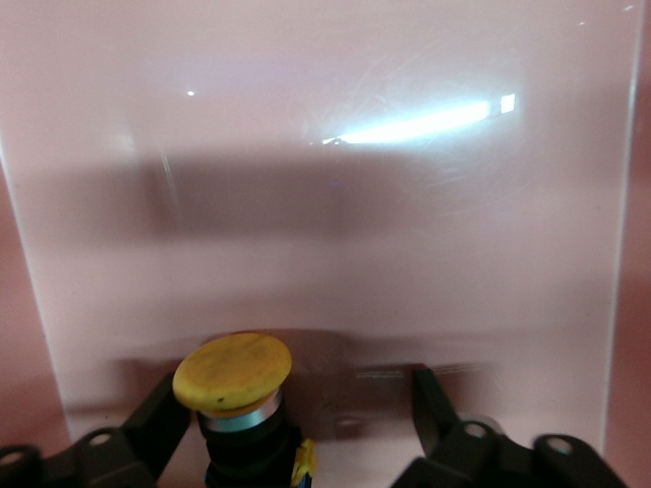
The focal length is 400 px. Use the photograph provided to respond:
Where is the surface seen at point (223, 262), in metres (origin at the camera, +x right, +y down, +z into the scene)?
(-0.038, 0.006, 0.143)

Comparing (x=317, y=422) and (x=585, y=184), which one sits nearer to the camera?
(x=585, y=184)

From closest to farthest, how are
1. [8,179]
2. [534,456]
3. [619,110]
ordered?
[534,456] < [619,110] < [8,179]

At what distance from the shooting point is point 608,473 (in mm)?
92

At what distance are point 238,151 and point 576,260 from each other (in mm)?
121

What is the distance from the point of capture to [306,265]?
0.141m

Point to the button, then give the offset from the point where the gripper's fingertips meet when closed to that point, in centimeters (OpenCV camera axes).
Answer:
(232,374), offset (-2.0, -1.8, -3.8)

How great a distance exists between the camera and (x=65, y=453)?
0.109 meters

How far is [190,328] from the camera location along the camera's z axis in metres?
0.149

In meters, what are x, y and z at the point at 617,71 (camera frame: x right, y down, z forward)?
(0.089, -0.053, 0.120)

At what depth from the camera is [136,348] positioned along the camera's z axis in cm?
15.3

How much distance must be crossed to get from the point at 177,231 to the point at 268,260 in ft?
0.113

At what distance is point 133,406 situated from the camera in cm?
15.9

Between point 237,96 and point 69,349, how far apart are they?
0.119 metres

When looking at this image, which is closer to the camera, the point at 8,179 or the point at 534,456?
the point at 534,456

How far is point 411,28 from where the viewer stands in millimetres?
123

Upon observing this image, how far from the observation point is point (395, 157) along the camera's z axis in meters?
0.131

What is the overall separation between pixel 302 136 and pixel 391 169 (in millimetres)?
32
